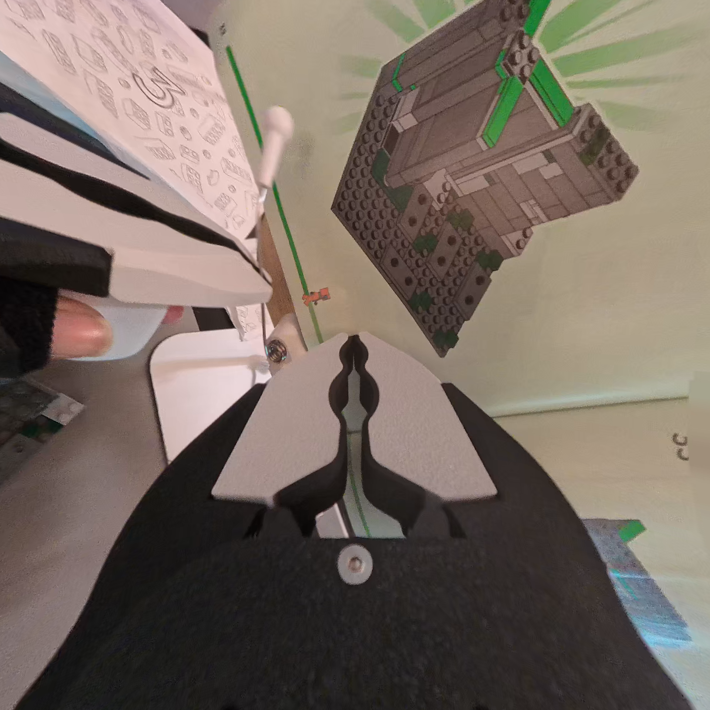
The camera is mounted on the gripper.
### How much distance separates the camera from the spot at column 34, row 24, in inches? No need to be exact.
~7 inches

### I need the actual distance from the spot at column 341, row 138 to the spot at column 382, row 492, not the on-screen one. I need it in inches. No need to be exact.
~5 inches

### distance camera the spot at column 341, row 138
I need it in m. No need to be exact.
~0.12 meters

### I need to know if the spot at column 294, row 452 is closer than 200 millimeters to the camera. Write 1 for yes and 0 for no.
1

